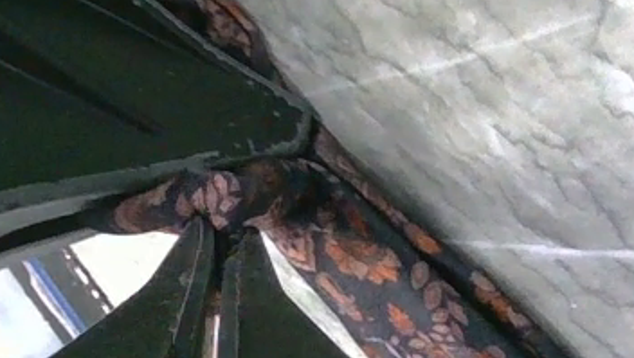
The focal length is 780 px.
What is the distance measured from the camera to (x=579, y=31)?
4.80 inches

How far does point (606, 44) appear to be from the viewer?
0.120 m

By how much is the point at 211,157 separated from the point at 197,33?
27mm

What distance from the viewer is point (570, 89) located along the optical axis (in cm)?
12.9

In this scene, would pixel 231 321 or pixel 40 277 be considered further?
pixel 40 277

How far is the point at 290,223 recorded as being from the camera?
18.2cm

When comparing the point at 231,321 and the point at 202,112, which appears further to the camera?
the point at 202,112

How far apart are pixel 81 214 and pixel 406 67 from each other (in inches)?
2.90

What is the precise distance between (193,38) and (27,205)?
5.1cm

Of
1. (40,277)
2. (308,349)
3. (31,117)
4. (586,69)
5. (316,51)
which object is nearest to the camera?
(308,349)

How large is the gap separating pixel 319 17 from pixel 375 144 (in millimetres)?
30

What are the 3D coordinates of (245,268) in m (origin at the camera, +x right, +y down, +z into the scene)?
(-0.011, 0.013, 0.115)

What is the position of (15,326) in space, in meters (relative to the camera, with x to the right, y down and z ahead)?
(-0.223, 0.109, 0.565)

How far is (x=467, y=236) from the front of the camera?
6.50 inches

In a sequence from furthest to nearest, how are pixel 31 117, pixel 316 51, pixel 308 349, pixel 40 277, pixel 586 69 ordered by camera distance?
1. pixel 40 277
2. pixel 316 51
3. pixel 31 117
4. pixel 586 69
5. pixel 308 349

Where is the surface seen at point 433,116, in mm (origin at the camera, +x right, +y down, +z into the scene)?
(22, -12, 154)

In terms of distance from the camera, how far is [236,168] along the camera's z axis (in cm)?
16.4

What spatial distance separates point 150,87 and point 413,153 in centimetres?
5.6

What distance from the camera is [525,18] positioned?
0.128 metres

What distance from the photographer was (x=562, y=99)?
0.131 m

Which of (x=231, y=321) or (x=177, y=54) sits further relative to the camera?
(x=177, y=54)

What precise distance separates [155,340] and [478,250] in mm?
93

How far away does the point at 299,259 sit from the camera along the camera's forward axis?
7.33 inches
